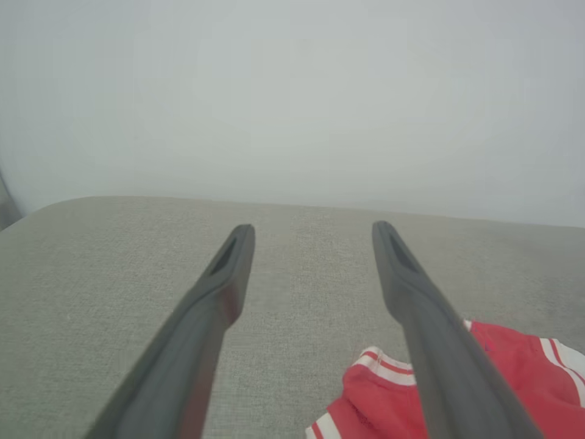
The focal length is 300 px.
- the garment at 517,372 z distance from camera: 24.1 cm.
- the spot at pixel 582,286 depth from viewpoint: 34.7 cm.
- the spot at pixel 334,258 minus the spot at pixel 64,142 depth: -29.2 cm.
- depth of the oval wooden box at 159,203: No oval wooden box in this image.
